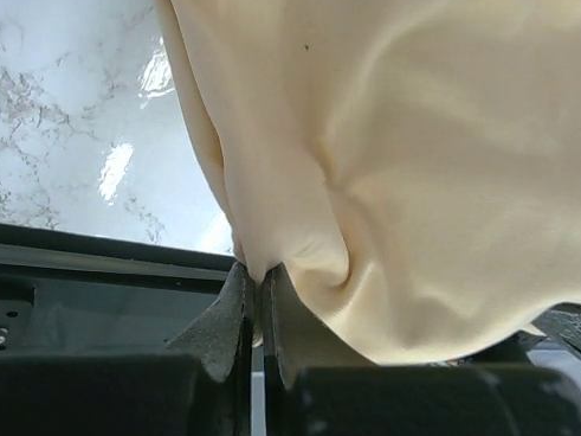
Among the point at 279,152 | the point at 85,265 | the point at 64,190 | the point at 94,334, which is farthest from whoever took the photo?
the point at 94,334

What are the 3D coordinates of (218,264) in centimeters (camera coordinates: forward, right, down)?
(30.6, -4.8, 3.1)

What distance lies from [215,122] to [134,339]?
24.7cm

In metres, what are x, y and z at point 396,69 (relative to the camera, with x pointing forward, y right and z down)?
(0.163, 0.037, -0.052)

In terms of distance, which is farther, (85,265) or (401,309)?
(85,265)

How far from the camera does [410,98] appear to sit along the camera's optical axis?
0.17 m

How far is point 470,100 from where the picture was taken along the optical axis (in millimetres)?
171

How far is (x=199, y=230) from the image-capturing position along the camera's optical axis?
0.27 m

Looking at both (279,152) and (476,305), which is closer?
(279,152)

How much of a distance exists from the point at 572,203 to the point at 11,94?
0.715 feet

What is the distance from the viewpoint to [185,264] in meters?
0.30

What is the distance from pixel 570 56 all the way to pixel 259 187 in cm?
12.8

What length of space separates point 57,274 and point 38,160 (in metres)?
0.09

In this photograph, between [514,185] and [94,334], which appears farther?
[94,334]

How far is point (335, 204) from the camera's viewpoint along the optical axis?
0.16m

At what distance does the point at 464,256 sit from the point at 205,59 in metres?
0.11

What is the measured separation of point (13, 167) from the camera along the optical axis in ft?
0.66

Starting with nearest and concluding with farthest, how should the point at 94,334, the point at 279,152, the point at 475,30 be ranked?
the point at 279,152
the point at 475,30
the point at 94,334

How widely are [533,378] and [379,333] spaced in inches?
5.45

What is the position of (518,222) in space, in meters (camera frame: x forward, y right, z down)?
(0.175, 0.084, 0.002)

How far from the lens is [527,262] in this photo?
175 millimetres

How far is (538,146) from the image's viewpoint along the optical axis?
175mm

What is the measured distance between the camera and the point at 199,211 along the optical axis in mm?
258
